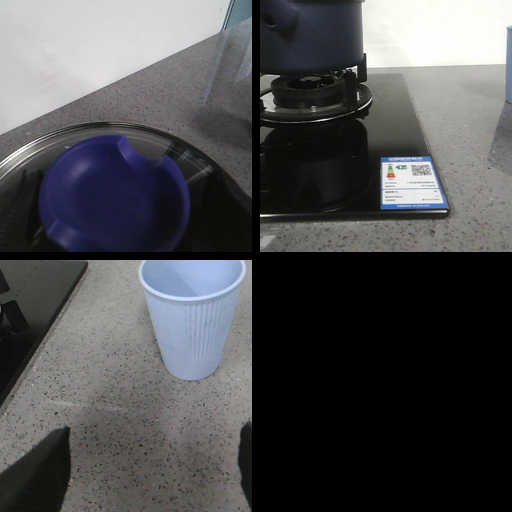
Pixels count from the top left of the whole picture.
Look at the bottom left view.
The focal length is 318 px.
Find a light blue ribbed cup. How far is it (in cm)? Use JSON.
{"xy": [193, 310], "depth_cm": 22.9}
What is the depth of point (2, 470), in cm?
26.2
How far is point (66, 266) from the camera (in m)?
0.462
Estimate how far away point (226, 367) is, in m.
0.317
